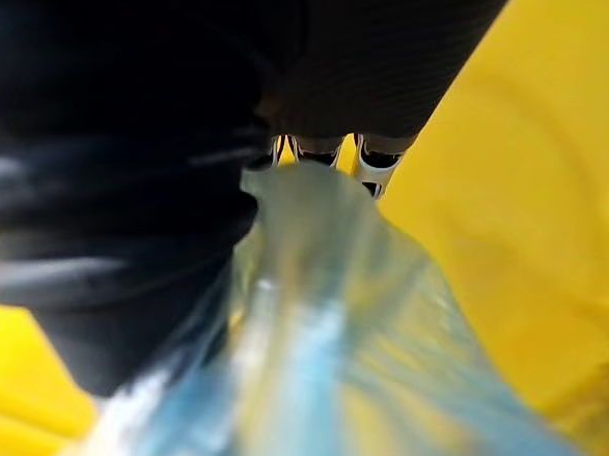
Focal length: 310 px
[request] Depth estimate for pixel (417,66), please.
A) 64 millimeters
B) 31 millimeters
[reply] A
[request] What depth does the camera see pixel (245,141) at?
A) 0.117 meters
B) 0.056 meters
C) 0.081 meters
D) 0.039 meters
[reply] B
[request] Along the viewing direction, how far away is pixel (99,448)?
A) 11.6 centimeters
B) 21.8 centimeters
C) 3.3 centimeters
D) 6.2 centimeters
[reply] D
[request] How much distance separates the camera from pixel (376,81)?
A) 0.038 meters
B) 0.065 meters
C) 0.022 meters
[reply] B
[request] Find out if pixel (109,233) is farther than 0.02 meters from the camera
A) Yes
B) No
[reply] A
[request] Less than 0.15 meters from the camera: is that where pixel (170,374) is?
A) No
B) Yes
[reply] B
